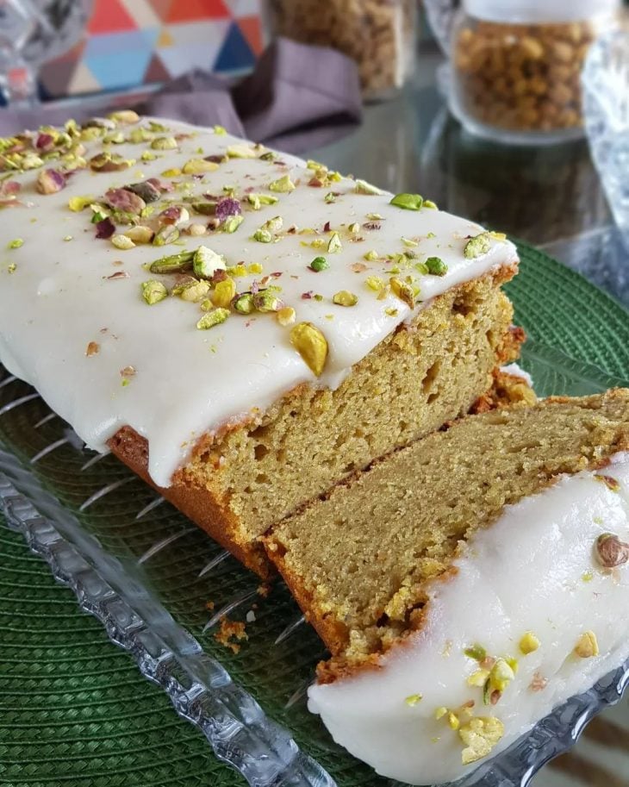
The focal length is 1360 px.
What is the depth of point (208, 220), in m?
0.382
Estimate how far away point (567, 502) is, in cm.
31.0
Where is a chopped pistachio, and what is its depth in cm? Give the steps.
Pixel: (310, 346)
Opposite edges: (299, 322), (322, 371)
Size in pixels = √((322 - 299)² + (371 - 322)²) = 54 px
True size ≈ 1.3 cm
Distance = focal length × true size / size in pixels = 1360 × 1.3 / 54 = 32.7 cm
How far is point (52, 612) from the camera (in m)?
0.366
